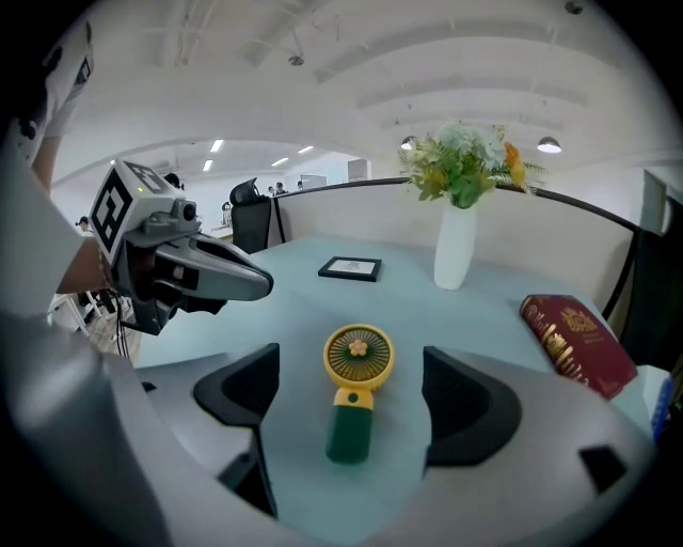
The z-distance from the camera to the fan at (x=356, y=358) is 6.2 inches.
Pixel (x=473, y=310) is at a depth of 10.1 inches.
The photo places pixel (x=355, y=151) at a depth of 151.0 inches.
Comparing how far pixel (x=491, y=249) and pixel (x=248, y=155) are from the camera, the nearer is pixel (x=491, y=249).
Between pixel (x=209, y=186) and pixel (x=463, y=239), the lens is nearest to pixel (x=463, y=239).
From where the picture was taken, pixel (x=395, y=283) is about 14.4 inches away.
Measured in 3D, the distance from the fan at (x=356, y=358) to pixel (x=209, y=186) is 255.5 inches.
